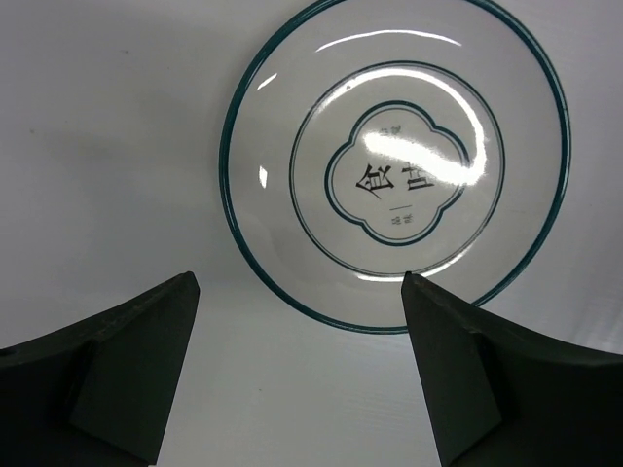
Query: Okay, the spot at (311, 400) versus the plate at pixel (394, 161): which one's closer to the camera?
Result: the plate at pixel (394, 161)
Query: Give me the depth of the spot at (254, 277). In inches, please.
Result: about 8.9 inches
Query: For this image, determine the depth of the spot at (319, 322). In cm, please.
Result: about 23.4 centimetres
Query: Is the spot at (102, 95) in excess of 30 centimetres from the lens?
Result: no
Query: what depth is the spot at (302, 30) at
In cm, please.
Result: about 18.9 centimetres
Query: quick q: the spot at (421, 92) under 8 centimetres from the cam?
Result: no
